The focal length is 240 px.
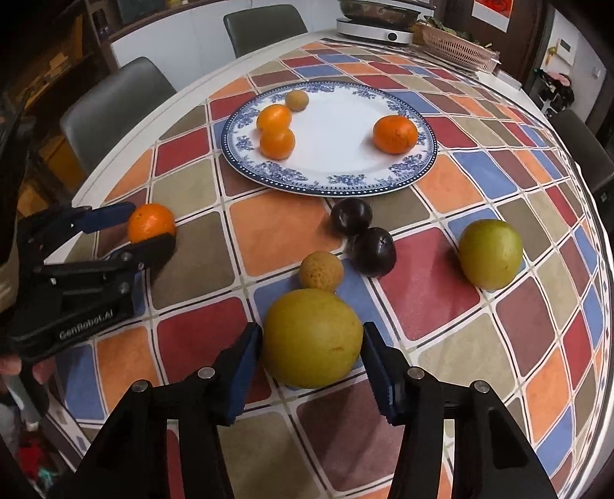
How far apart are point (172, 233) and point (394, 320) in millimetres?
167

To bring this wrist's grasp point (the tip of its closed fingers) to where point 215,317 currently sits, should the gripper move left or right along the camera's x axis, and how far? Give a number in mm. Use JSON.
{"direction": "left", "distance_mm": 62}

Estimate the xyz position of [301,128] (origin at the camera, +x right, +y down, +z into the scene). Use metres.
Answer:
(-0.010, -0.140, 0.216)

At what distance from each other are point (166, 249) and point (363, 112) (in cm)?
24.7

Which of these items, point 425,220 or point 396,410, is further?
point 425,220

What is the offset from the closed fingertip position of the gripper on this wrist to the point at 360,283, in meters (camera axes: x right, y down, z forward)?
(0.030, -0.024, 0.019)

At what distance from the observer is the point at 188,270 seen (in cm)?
15.5

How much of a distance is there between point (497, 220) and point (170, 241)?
22.4 centimetres

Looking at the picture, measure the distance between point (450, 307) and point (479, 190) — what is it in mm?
132

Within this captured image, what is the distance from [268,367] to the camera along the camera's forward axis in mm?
104

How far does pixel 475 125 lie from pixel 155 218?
1.331 feet

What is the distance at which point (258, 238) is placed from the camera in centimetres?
16.4

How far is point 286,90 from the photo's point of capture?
0.24 meters

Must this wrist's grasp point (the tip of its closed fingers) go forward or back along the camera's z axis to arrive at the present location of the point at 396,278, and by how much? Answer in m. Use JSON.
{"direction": "forward", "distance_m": 0.019}

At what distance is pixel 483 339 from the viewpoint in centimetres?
12.7

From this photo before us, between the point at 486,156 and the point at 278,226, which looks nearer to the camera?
the point at 278,226

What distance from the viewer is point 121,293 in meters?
0.09

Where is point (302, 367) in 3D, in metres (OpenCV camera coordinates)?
(-0.003, 0.043, 0.092)

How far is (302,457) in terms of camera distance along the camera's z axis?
0.10m

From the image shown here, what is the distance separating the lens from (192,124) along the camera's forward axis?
24.5 centimetres

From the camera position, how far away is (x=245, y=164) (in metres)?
0.18

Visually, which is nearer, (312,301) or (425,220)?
(312,301)

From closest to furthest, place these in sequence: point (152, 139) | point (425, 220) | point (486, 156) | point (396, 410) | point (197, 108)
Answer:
point (396, 410), point (425, 220), point (486, 156), point (152, 139), point (197, 108)

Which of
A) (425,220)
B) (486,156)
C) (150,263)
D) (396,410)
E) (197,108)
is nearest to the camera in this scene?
(396,410)

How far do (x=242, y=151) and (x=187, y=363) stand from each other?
178 mm

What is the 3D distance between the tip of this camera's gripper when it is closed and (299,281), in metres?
0.03

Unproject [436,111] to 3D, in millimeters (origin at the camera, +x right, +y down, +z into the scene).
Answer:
(176, -215, 247)
